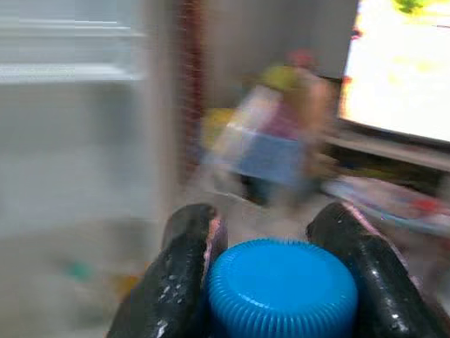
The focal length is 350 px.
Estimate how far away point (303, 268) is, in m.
0.073
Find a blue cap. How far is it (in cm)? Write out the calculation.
Pixel: (283, 297)
Endpoints: (210, 309), (353, 321)
Apparent size = √((353 − 210)² + (321 − 309)²) = 144 px
Actual size ≈ 2.7 cm
Depth = focal length × actual size ÷ apparent size = 350 × 2.7 ÷ 144 = 6.6 cm
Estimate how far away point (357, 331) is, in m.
0.068
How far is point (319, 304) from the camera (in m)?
0.064
